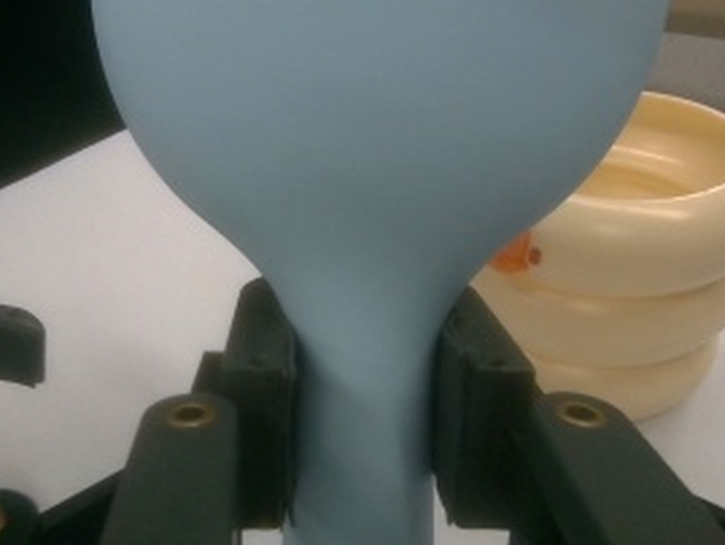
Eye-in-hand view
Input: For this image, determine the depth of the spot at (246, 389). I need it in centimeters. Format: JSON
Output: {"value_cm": 7.2}
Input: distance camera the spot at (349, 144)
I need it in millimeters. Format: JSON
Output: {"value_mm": 70}
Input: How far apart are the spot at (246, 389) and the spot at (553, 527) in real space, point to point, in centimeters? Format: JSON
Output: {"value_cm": 3.8}
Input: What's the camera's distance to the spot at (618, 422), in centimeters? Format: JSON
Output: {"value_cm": 7.2}
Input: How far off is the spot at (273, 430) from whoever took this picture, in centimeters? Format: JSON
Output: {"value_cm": 7.3}
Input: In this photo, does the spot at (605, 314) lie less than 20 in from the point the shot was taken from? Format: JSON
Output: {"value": true}
